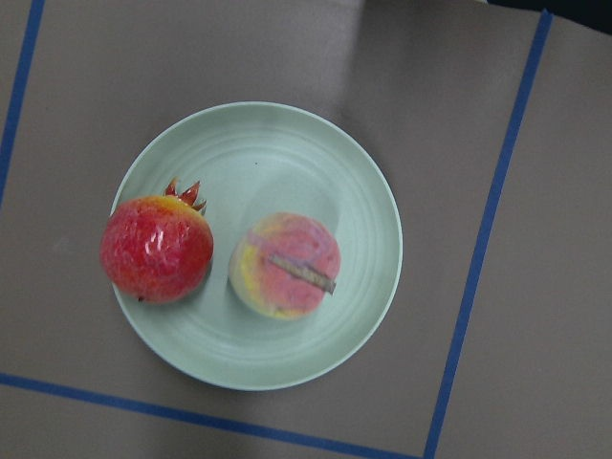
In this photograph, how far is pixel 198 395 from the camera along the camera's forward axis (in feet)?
1.243

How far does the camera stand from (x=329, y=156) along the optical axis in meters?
0.356

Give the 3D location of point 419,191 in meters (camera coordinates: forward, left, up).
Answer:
(0.375, -0.096, 0.031)

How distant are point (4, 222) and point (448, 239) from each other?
0.372m

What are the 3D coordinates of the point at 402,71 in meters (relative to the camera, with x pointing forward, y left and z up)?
(0.369, -0.080, 0.131)

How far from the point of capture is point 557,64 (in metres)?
0.373

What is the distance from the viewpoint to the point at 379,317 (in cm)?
34.8

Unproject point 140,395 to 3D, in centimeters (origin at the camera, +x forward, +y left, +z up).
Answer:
(37.7, 14.2, -14.3)

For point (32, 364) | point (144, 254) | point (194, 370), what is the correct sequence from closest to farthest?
point (144, 254) < point (194, 370) < point (32, 364)

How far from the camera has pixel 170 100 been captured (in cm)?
36.4

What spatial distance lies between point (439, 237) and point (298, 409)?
0.630 ft

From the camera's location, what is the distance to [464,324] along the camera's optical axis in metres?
0.383

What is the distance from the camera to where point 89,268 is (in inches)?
14.54

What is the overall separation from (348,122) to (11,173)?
28.2 centimetres

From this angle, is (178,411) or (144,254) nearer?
(144,254)

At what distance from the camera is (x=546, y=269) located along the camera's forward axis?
0.383 meters

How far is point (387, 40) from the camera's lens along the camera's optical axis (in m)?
0.367

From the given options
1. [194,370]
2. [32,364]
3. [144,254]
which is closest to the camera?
[144,254]

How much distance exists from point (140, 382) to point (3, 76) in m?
0.276

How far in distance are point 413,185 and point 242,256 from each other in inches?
6.36

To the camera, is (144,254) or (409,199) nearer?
(144,254)

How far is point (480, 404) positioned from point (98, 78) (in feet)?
1.400

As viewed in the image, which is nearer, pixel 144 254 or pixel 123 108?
pixel 144 254
